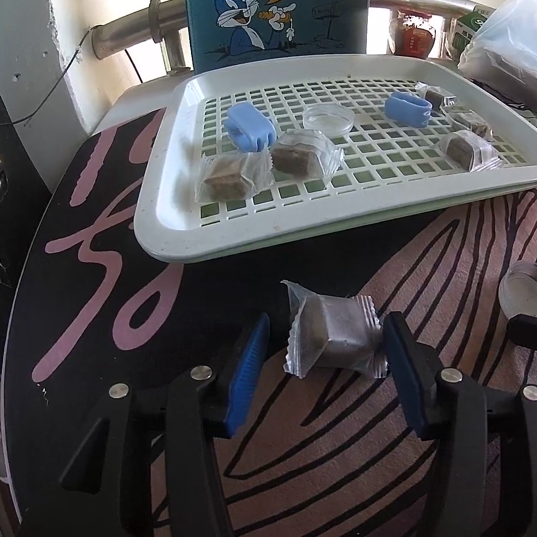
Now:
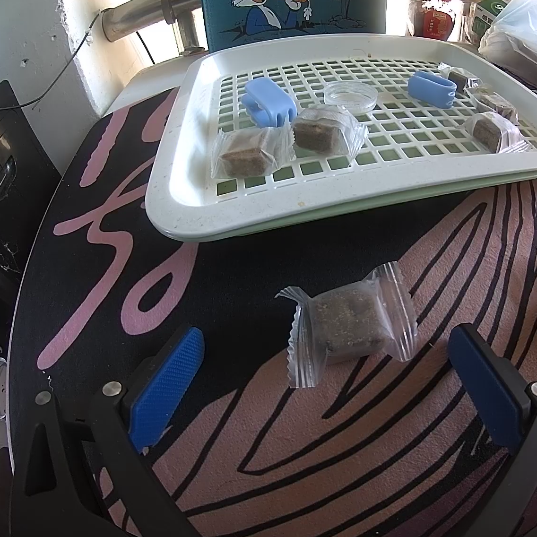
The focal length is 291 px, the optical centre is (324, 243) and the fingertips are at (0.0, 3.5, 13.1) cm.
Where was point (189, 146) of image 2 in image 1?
[175, 170]
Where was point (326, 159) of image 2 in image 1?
[303, 182]
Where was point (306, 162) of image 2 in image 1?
[284, 186]
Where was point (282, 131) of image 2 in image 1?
[261, 156]
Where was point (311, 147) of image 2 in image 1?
[289, 171]
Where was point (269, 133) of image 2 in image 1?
[249, 158]
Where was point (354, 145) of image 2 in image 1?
[330, 169]
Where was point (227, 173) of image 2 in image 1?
[209, 197]
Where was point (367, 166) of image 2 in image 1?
[342, 188]
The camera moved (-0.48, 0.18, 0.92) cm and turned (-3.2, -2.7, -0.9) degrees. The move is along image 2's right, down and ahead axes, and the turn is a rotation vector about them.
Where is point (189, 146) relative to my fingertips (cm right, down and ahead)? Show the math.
In image 1: (175, 170)
Lens distortion: too large to triangulate
Estimated depth ≈ 15.2 cm
Right of the camera ≈ -7.9 cm
Down from the camera ≈ -5.7 cm
From the fingertips = (right, down, depth) - fingertips = (-7.9, -5.7, 15.2) - (0.0, 3.5, 13.1) = (-7.9, -9.2, 2.1) cm
Is that point where the fingertips would close? no
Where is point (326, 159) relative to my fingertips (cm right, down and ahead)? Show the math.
In image 1: (303, 182)
Lens distortion: small
With the camera's turn undone = (303, 182) rotated by (3.2, 2.7, 0.9) degrees = (318, 165)
Parallax in x = 318 - 326 = -8 px, too small to triangulate
Estimated depth ≈ 15.9 cm
Right of the camera = (x - centre x) * depth / focal length = (326 - 324) * 15.9 / 291 = 0.1 cm
Down from the camera = (y - centre y) * depth / focal length = (159 - 243) * 15.9 / 291 = -4.6 cm
From the fingertips = (right, down, depth) - fingertips = (0.1, -4.6, 15.9) - (0.0, 3.5, 13.1) = (0.1, -8.1, 2.8) cm
Is that point where the fingertips would close? no
